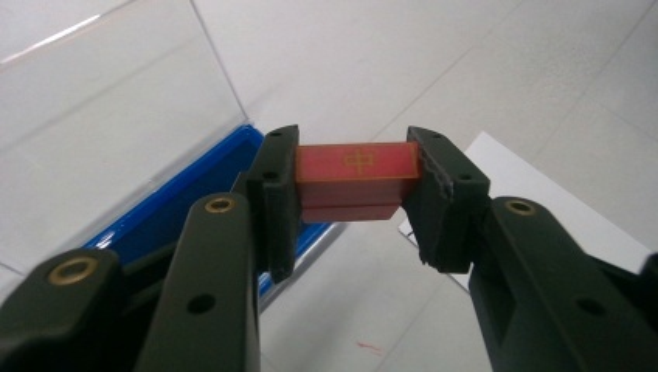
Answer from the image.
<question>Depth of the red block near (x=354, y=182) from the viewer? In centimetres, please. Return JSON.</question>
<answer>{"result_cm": 9.8}</answer>
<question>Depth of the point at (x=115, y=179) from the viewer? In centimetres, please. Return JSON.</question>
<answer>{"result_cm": 20.3}</answer>
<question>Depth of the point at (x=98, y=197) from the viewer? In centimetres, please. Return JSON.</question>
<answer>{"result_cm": 19.7}</answer>
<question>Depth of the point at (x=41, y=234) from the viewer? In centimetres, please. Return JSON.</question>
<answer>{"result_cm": 18.5}</answer>
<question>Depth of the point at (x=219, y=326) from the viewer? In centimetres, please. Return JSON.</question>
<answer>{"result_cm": 4.9}</answer>
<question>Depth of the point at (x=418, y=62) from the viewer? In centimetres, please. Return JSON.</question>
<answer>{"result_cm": 26.8}</answer>
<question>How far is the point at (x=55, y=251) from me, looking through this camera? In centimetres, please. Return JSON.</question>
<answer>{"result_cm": 18.1}</answer>
